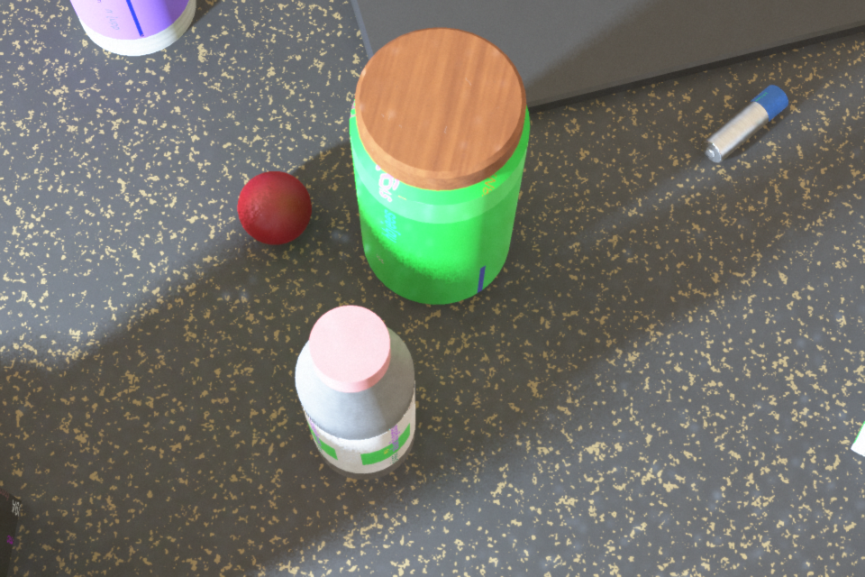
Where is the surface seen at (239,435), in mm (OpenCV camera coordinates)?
(-91, 70, 566)

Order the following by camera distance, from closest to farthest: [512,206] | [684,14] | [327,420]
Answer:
1. [327,420]
2. [512,206]
3. [684,14]

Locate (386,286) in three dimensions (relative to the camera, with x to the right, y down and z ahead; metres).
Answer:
(-0.022, -0.001, 0.586)

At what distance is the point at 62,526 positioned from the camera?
1.804 feet

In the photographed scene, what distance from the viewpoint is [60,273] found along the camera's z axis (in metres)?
0.594

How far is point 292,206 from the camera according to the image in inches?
22.55

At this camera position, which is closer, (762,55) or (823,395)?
(823,395)

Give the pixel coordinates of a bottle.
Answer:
(358,393)

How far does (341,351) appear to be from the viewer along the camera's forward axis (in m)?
0.443

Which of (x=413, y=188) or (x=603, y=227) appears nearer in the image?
(x=413, y=188)

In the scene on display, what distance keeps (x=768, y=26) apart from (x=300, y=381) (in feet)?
1.083

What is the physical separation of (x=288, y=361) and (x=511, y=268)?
11.9 cm

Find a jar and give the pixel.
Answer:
[438,162]

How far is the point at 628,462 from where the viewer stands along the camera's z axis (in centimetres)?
56.3

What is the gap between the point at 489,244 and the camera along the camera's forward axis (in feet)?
1.754

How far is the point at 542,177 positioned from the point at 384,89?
16.4 centimetres

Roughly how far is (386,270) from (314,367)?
126mm

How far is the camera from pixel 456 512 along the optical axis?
0.554 m

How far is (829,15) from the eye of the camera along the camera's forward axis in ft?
2.090
